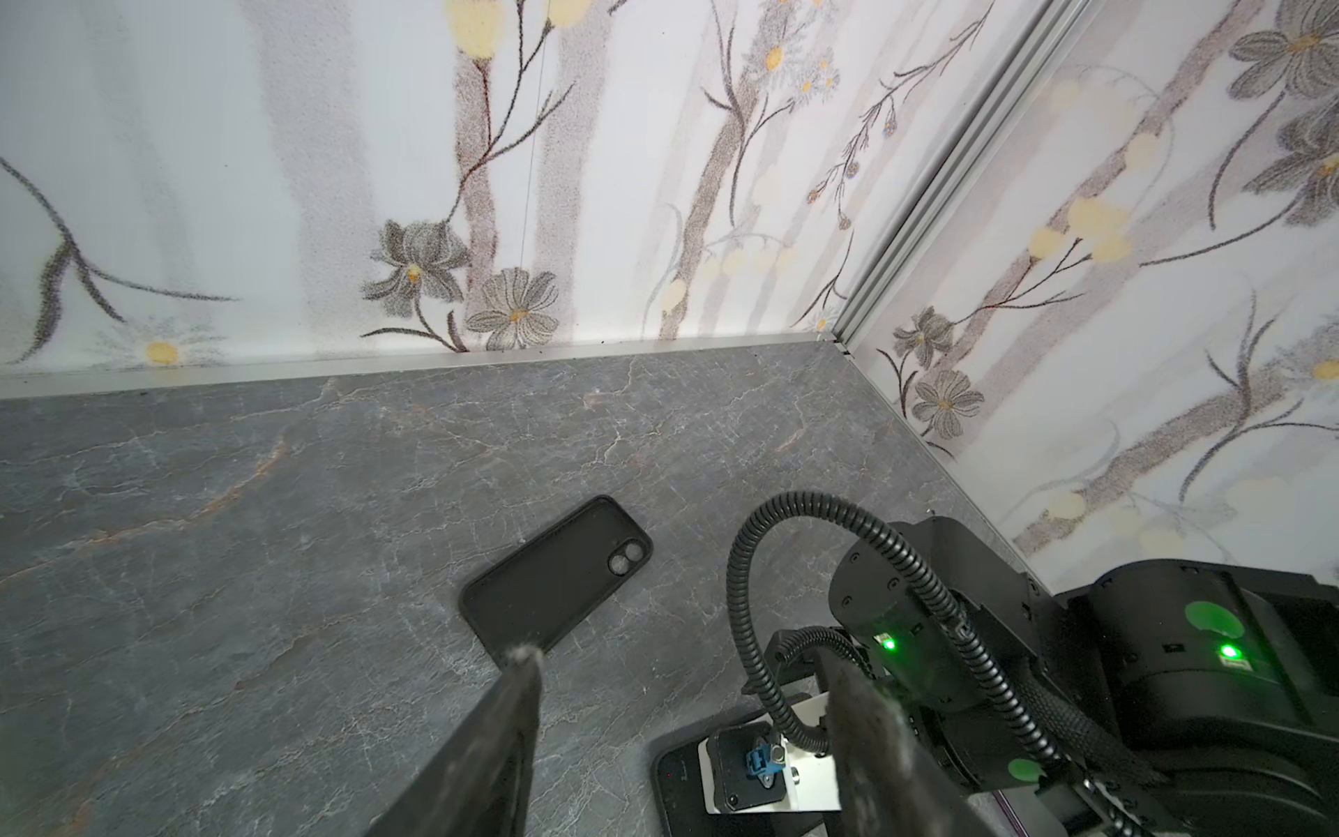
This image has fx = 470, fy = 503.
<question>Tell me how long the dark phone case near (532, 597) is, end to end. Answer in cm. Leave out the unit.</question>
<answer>15.3</answer>
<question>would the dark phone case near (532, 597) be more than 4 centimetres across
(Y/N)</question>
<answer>Y.</answer>
